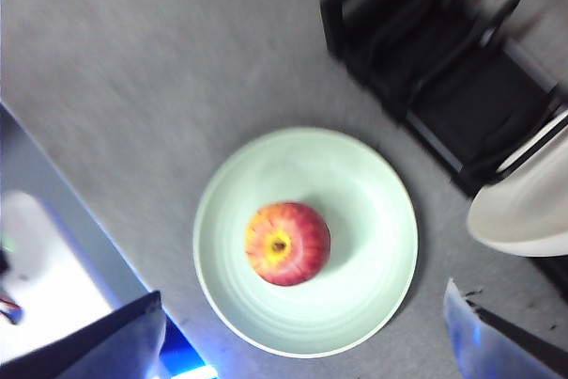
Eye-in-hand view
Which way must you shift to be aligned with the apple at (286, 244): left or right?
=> Left
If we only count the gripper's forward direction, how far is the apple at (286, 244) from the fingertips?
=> About 0.188 meters
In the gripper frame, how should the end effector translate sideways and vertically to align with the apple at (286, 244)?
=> Left: 0.016 meters; down: 0.065 meters
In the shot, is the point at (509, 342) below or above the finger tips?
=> Below
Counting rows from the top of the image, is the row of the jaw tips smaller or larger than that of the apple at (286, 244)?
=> Larger
